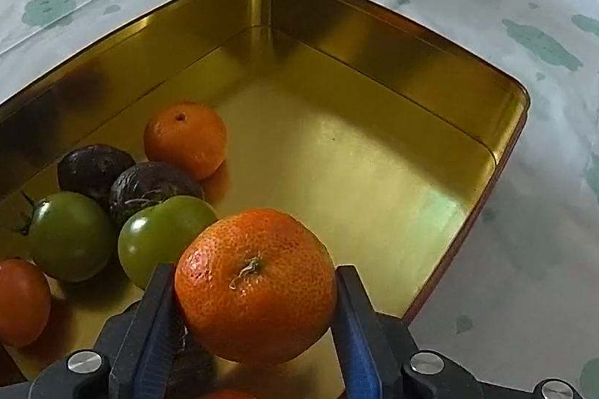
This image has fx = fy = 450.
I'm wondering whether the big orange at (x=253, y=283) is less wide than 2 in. Yes.
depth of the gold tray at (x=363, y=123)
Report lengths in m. Roughly 0.235 m.
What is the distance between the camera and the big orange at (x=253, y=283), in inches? Roughly 3.8 in.
